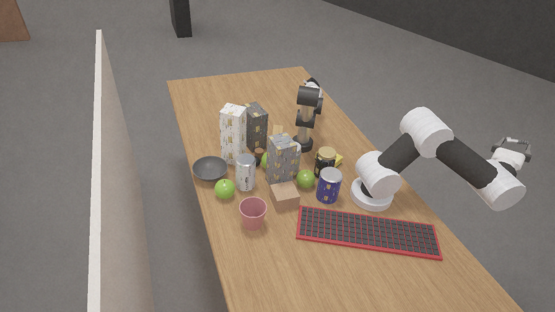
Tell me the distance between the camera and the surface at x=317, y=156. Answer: I'd estimate 1.2 m.
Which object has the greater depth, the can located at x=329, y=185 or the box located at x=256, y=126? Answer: Probably the box.
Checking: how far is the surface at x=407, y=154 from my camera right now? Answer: Roughly 1.1 m.
